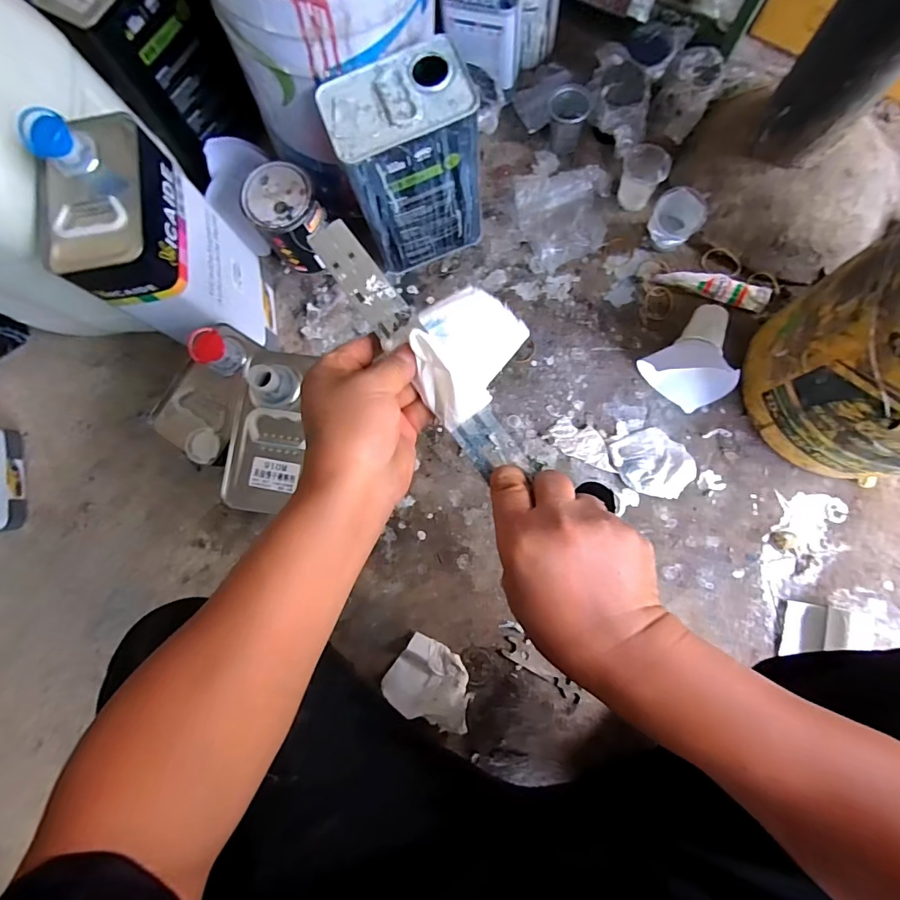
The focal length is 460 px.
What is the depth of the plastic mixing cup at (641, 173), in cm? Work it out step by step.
Edge pixels: (662, 147), (619, 206)
Actual span ≈ 11.3 cm
Span in pixels = √((662 − 619)² + (206 − 147)²) = 73 px
Distance from the camera = focal length × actual span / span in pixels = 460 × 11.3 / 73 = 71.2 cm
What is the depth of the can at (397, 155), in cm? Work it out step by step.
Edge pixels: (379, 60), (459, 250)
Actual span ≈ 29.2 cm
Span in pixels = √((459 − 379)² + (250 − 60)²) = 206 px
Distance from the camera = focal length × actual span / span in pixels = 460 × 29.2 / 206 = 65.2 cm
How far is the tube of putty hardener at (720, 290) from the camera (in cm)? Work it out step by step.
Edge pixels: (656, 275), (766, 307)
Actual span ≈ 17.7 cm
Span in pixels = √((766 − 656)² + (307 − 275)²) = 115 px
Distance from the camera = focal length × actual span / span in pixels = 460 × 17.7 / 115 = 70.8 cm
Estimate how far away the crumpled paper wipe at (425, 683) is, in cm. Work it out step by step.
Edge pixels: (380, 683), (467, 727)
Actual span ≈ 14.0 cm
Span in pixels = √((467 − 380)² + (727 − 683)²) = 97 px
Distance from the camera = focal length × actual span / span in pixels = 460 × 14.0 / 97 = 66.4 cm
